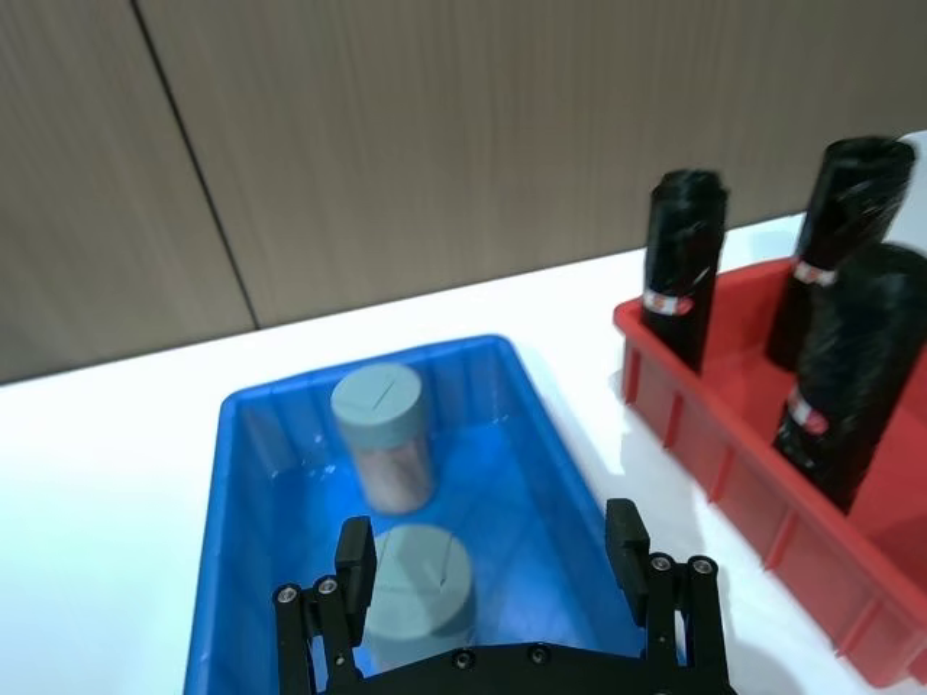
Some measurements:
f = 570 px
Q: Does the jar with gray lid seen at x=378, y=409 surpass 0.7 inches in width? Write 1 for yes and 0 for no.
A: 1
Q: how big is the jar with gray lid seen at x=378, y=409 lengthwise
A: I'd put the jar with gray lid seen at x=378, y=409 at 3.3 inches.
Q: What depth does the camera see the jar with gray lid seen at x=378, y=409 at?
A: It's roughly 11.5 inches from the lens.
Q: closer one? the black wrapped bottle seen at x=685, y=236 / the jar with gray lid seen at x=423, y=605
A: Should be the jar with gray lid.
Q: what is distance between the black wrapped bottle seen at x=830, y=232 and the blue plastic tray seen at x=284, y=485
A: Around 14.1 inches.
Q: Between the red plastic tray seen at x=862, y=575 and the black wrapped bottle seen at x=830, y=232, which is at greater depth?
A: The black wrapped bottle, it's more distant.
